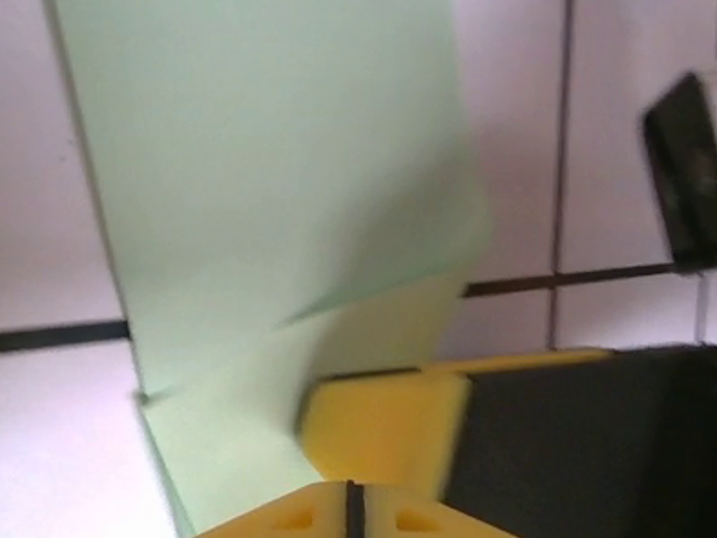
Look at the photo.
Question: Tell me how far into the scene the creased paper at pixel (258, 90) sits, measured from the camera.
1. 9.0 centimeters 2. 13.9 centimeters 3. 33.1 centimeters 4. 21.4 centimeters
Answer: 2

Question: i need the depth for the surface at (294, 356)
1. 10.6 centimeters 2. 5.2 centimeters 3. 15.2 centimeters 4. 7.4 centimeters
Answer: 3

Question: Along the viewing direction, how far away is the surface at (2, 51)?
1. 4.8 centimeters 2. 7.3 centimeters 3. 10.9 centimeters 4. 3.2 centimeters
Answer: 3

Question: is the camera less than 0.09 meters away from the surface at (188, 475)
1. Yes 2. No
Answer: 2

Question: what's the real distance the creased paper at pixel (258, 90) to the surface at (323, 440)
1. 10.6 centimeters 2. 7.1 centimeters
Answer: 2

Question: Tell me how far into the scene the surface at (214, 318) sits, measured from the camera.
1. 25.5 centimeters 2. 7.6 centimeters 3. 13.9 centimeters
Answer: 3

